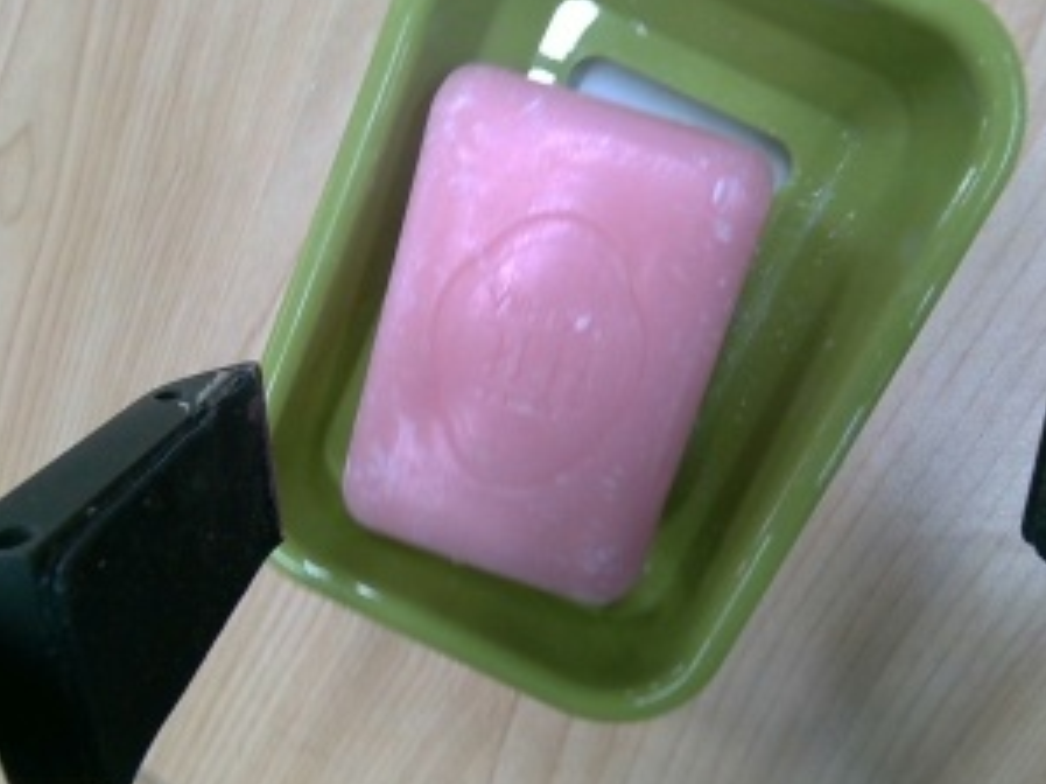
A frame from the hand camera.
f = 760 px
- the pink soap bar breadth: 5.0cm
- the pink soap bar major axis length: 7.2cm
